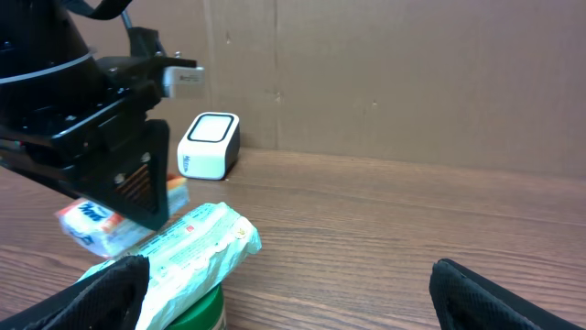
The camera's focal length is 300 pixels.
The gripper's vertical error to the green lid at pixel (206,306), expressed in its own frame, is 0.09 m down.
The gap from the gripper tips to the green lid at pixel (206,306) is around 0.12 m.
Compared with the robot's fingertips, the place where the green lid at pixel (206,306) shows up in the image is lower.
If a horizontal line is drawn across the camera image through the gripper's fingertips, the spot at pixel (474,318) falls below it.
